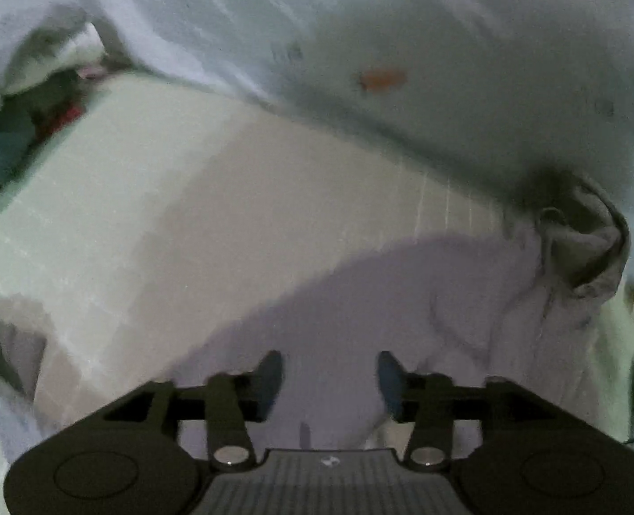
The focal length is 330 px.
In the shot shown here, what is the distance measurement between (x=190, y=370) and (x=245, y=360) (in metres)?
0.043

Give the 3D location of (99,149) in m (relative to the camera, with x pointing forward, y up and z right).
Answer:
(0.343, 0.143, -0.278)

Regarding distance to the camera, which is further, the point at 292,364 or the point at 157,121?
the point at 157,121

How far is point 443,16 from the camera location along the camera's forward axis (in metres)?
0.254

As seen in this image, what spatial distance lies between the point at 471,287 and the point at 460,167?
18.4 centimetres

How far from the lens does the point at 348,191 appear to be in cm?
37.7

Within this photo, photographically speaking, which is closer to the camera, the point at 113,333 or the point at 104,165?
the point at 113,333

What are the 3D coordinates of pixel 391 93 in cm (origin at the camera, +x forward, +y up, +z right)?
(36.0, 19.9, 8.7)

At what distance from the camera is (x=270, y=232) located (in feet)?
1.049

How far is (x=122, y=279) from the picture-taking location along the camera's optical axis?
0.258 meters

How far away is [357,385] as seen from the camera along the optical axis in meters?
0.249

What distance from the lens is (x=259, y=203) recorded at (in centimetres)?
33.9

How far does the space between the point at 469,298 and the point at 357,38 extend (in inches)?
12.18

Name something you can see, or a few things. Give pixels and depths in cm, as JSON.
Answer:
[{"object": "pale lilac garment", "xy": [397, 313], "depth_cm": 29.1}, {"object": "big white cloth", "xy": [463, 104], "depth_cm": 33.0}]

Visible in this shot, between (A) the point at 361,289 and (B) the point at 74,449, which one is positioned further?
(A) the point at 361,289

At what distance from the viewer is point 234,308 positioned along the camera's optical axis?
0.266 metres

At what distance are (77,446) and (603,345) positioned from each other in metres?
0.559

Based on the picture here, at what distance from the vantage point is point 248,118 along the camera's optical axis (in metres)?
0.428
